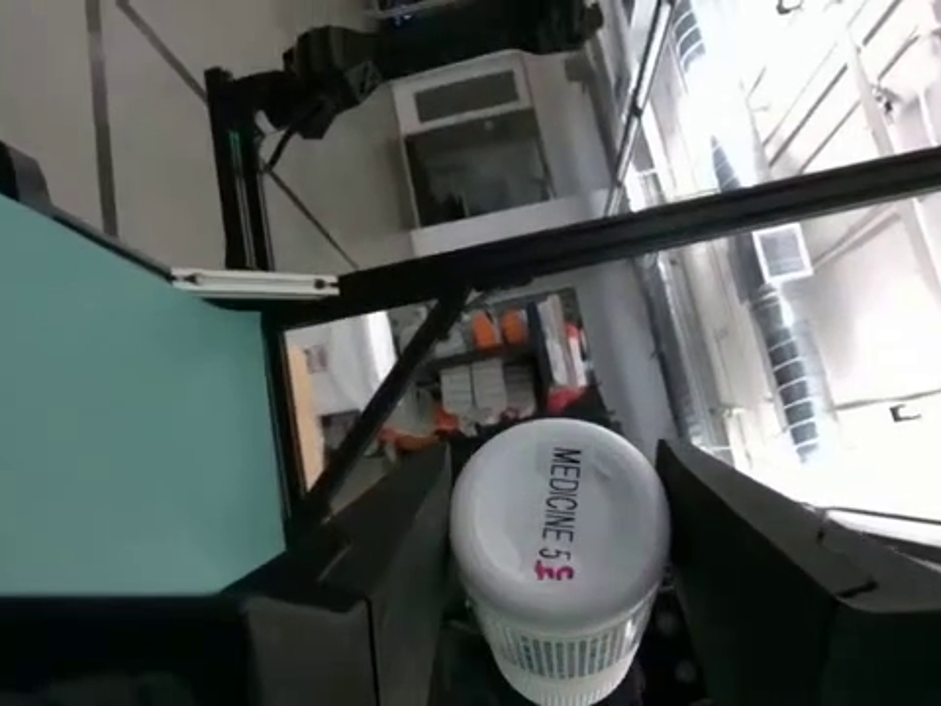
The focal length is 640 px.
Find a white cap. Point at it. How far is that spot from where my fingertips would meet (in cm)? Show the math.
Where the fingertips would meet: at (549, 467), depth ≈ 10.9 cm
White cap: at (557, 501), depth ≈ 9.8 cm
Ahead = object depth − fingertip depth = 9.8 − 10.9 = -1.1 cm
Right of the fingertips ≈ 0.0 cm
Down from the fingertips ≈ 0.3 cm
Distance = √(ahead² + right² + down²) = √((-1.1)² + 0.0² + 0.3²) = 1.1 cm
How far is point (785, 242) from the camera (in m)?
3.635
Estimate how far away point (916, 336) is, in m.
3.012
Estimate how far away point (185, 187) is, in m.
2.339
